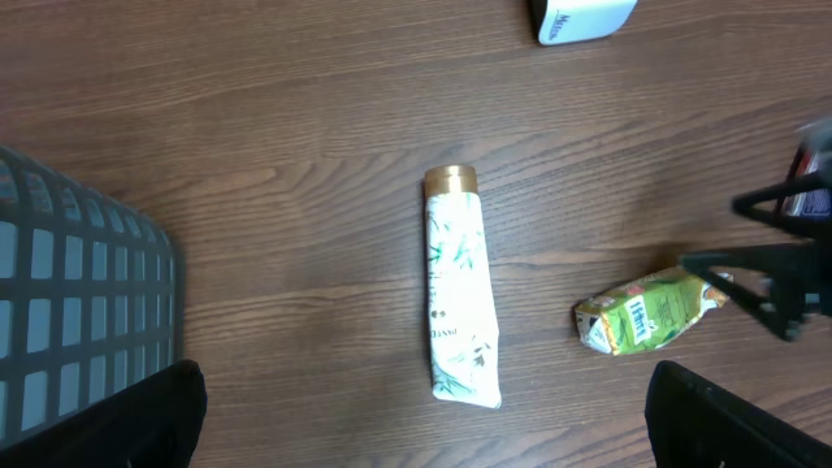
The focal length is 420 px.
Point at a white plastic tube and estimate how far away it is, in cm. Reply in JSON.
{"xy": [460, 298], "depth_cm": 35.6}
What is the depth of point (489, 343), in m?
0.353
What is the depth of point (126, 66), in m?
0.421
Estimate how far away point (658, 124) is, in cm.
42.6
